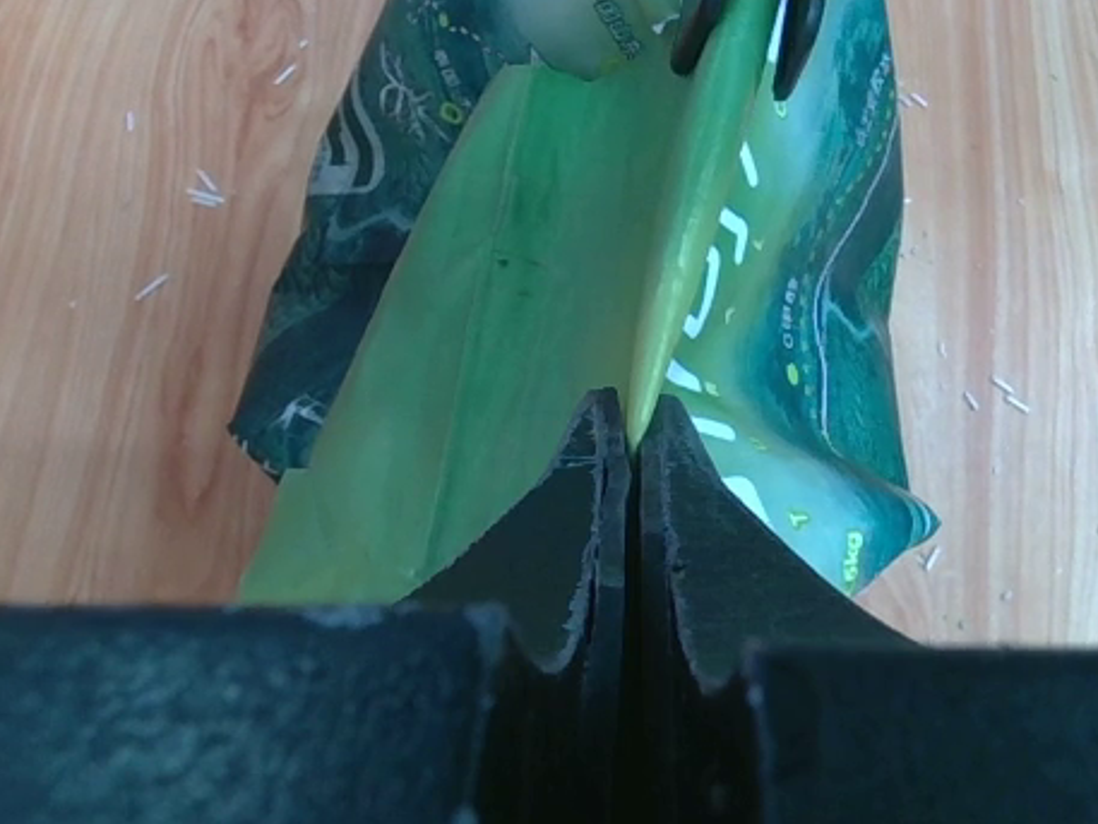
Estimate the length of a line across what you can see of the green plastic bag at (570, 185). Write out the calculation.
Real size ≈ 13.9 cm
Endpoints: (308, 205), (900, 161)
Apparent size = √((900 - 308)² + (205 - 161)²) = 594 px
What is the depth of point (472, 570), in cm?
8.5
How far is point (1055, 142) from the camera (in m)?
0.357
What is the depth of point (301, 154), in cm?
33.3
